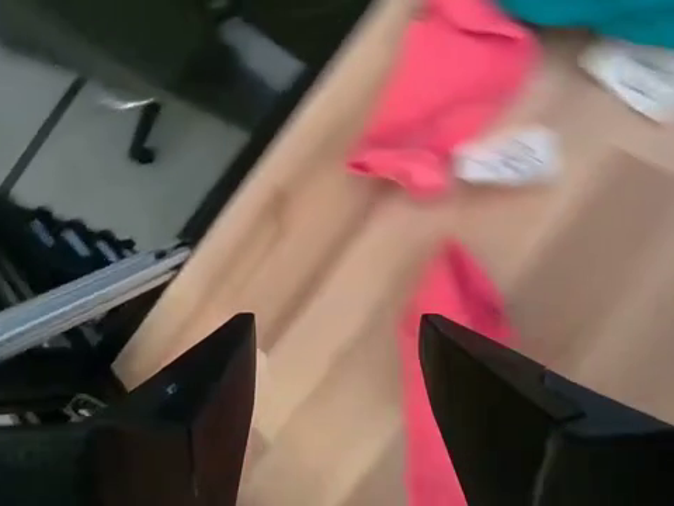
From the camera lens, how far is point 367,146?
0.291 meters

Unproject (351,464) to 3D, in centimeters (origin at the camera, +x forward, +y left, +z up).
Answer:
(25.1, -0.8, -11.6)

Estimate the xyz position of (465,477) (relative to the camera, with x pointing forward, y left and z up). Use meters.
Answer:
(0.086, -0.024, -0.042)

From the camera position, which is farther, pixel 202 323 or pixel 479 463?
pixel 202 323

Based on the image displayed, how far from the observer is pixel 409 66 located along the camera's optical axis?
0.293 meters

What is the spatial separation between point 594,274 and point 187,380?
0.748 feet

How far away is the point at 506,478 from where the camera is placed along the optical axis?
0.073 meters

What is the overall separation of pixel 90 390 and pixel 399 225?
0.221 m

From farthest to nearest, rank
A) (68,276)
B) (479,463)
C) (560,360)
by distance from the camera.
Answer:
(68,276), (560,360), (479,463)

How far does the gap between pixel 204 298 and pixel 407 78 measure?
19.6 centimetres

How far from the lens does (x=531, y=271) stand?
0.247 m

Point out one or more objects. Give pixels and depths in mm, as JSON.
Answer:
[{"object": "coral garment", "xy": [459, 293], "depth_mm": 233}]

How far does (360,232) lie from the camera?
0.282 metres

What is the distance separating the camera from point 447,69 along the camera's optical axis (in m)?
0.285

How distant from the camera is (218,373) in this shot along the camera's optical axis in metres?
0.071

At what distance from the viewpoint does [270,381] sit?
0.276 m

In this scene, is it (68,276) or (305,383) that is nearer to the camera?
(305,383)

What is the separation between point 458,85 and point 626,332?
163 millimetres
